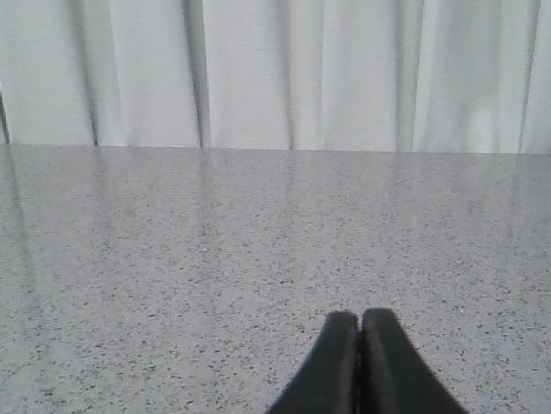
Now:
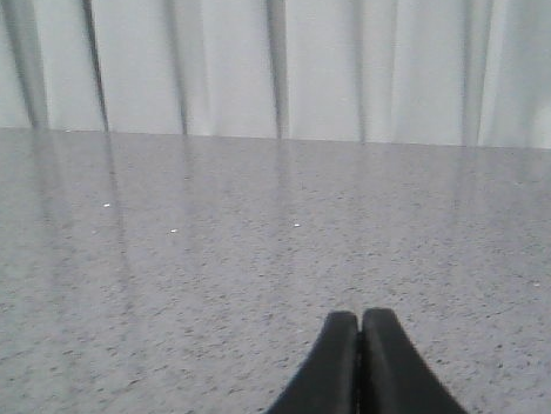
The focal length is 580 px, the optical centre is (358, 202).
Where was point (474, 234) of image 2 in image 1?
[402, 249]
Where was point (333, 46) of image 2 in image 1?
[256, 48]
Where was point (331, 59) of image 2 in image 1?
[255, 62]
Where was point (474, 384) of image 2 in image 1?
out of view
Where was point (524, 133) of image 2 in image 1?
[459, 138]
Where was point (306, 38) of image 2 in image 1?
[226, 40]
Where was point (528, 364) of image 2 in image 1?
hidden
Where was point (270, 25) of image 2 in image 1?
[187, 26]
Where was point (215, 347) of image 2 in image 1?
[88, 402]
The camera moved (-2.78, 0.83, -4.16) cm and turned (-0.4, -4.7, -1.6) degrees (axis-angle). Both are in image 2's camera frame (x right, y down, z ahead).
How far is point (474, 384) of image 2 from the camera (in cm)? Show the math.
In image 1: out of view, so can't triangulate
Depth by eye ≈ 31.6 cm
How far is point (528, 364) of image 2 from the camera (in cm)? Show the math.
In image 1: hidden, so can't triangulate
Depth by eye ≈ 33.3 cm
